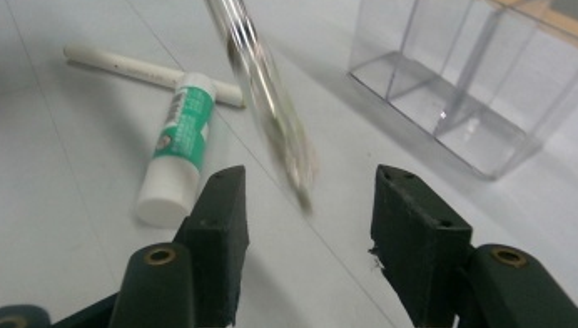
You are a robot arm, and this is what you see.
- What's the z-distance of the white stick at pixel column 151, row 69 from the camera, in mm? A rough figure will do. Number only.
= 249
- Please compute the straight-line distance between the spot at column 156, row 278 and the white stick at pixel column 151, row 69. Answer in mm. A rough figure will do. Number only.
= 218
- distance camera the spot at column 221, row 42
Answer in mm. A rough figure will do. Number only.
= 294
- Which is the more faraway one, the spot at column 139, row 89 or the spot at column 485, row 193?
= spot at column 139, row 89
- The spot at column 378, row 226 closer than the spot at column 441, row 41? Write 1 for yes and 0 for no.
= 1
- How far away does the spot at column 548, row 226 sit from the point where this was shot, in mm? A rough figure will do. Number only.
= 190
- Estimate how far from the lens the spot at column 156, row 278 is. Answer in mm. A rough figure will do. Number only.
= 61
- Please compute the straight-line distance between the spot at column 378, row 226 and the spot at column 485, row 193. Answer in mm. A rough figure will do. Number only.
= 131
